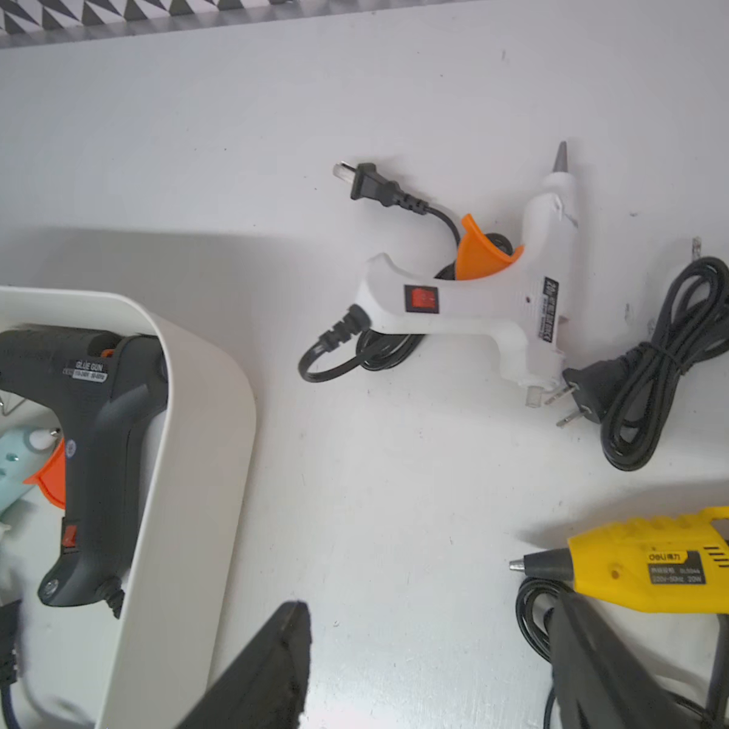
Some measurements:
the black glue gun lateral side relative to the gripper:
left
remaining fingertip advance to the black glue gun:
14 cm
